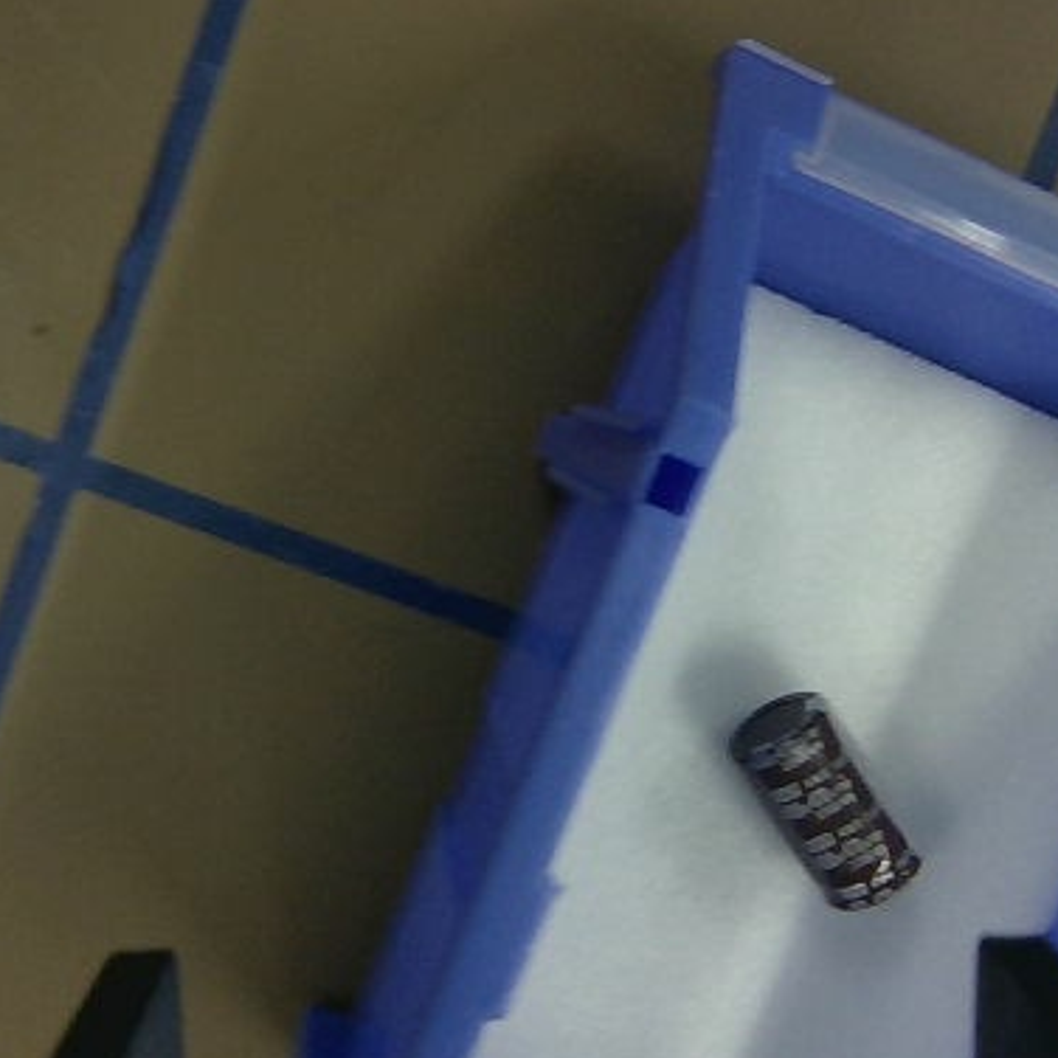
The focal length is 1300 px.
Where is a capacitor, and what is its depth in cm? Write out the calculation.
Position in the image: (825, 800)
Edges: (763, 705), (881, 903)
Apparent size = sqrt((881 - 763)^2 + (903 - 705)^2) = 230 px
Physical size ≈ 6.6 cm
Depth = focal length * physical size / apparent size = 1300 * 6.6 / 230 = 37.3 cm
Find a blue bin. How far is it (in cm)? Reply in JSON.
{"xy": [645, 552], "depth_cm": 25.7}
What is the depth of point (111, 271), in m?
0.36
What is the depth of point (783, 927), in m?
0.40
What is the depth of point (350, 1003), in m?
0.39
